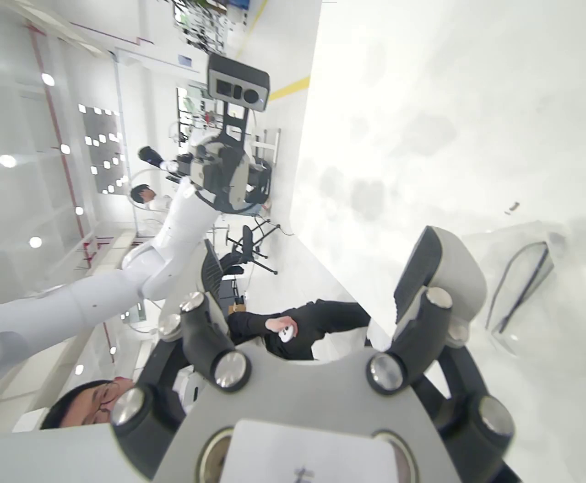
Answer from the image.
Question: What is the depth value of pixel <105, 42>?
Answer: Around 4.60 metres.

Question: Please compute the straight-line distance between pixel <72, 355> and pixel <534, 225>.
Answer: Best guess: 5.70 metres.

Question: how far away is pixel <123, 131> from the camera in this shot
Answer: 5.02 metres, roughly.

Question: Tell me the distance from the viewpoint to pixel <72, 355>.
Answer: Somewhere near 3.39 metres.

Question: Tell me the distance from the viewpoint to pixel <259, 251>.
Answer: 3.62 metres or so.

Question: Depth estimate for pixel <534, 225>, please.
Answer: Its depth is about 0.16 metres.

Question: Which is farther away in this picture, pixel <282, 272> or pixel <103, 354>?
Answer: Pixel <103, 354>, it's more distant.

